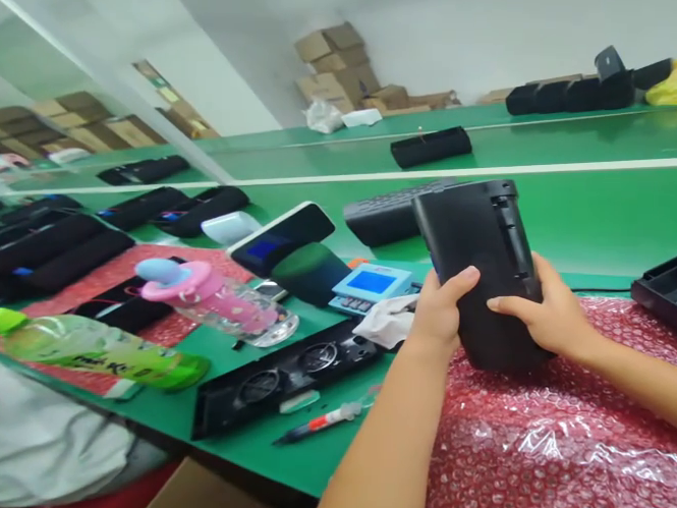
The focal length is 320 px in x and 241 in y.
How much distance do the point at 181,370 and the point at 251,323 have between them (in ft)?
0.436

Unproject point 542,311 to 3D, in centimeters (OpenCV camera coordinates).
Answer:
(14.8, 5.7, 21.2)

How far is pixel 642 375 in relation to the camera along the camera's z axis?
157mm

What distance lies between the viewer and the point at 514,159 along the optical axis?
117.9 cm

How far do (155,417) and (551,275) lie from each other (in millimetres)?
586

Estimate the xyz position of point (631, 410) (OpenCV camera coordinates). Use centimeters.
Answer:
(24.4, 18.8, 19.6)

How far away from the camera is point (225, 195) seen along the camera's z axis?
1196 mm

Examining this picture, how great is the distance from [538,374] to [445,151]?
87.6 cm

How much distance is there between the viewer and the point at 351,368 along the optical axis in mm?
417

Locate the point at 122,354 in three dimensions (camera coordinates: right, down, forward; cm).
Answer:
(-24.3, 17.0, 53.1)

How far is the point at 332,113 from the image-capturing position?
1.734 meters

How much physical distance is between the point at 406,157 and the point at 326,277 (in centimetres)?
64.0

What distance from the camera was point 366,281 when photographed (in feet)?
1.659

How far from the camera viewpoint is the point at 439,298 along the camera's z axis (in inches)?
10.43

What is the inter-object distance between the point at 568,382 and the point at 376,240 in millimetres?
468

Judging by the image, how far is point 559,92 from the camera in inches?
36.91

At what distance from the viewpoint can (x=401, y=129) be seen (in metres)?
1.581
